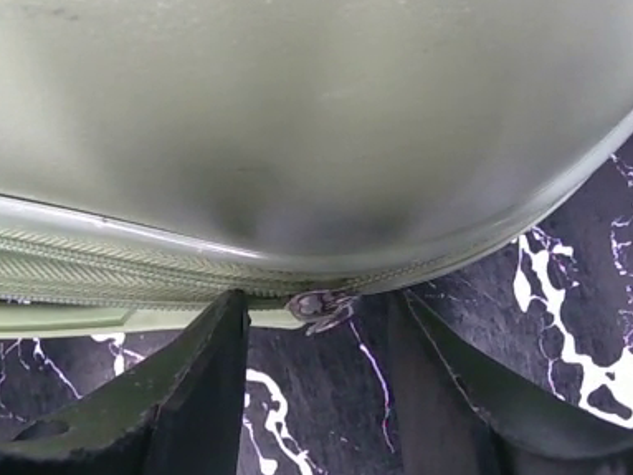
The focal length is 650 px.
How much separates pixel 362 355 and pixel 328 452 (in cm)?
4.2

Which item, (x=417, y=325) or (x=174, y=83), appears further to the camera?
(x=417, y=325)

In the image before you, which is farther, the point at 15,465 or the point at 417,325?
the point at 417,325

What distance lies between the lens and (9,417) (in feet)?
0.912

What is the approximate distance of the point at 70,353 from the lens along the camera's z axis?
0.909ft

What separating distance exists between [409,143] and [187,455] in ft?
0.204

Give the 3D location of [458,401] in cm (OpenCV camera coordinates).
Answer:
(1.8, 2.1, 8.4)

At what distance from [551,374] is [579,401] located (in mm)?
15

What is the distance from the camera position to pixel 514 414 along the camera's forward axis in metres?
0.078

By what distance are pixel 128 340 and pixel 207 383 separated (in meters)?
0.191

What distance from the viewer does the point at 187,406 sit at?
8.5 centimetres

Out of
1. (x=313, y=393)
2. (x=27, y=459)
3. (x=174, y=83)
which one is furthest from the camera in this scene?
(x=313, y=393)

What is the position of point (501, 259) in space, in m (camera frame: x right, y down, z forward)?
(0.075, 0.009, 0.261)

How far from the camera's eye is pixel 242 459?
26.7cm

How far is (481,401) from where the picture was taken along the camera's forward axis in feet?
0.273

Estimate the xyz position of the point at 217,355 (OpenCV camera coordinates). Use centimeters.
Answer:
(-1.6, 1.9, 10.6)

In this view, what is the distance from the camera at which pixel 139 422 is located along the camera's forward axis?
7.5 cm

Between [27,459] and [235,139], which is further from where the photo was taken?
[235,139]

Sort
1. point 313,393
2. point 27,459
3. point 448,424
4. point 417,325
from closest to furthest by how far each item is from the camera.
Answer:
point 27,459
point 448,424
point 417,325
point 313,393

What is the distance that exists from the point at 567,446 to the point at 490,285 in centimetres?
20.1

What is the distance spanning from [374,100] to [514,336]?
0.182 m

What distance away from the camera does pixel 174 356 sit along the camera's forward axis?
0.102 metres

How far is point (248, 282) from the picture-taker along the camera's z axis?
0.156 metres
